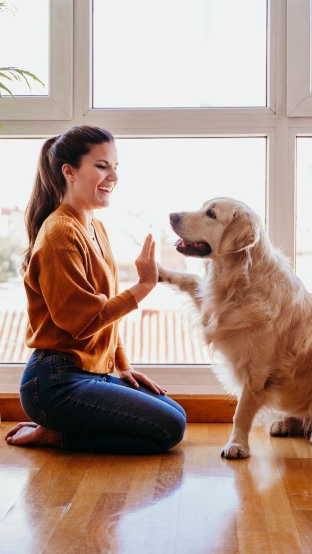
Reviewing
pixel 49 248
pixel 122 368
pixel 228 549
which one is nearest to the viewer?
pixel 228 549

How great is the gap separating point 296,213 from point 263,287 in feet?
2.14

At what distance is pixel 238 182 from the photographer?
2633 millimetres

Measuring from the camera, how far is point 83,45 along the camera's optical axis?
253 centimetres

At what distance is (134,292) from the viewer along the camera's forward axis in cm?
205

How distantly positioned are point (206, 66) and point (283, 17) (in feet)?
1.26

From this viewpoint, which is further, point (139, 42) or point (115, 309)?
point (139, 42)

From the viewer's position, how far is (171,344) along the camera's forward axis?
2697 millimetres

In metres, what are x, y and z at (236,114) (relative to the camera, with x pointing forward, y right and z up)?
(2.52, 0.36, 0.72)

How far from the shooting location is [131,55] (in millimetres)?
2586

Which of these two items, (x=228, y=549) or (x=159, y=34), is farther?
(x=159, y=34)

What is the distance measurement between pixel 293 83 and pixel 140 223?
3.03 feet

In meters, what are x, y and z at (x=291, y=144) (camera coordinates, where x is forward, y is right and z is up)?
(2.51, 0.60, 0.59)

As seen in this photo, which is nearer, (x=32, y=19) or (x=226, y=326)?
(x=226, y=326)

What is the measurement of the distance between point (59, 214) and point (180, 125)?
80cm

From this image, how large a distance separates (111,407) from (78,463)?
22 centimetres

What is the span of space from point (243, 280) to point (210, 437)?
0.69 m

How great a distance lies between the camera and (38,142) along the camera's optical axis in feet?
8.70

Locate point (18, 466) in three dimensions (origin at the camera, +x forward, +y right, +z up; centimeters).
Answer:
(191, -46, -64)

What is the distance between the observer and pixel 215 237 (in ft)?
6.75

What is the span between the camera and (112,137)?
2172 mm

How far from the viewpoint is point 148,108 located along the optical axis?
2539mm

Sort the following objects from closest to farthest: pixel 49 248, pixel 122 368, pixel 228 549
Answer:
pixel 228 549
pixel 49 248
pixel 122 368
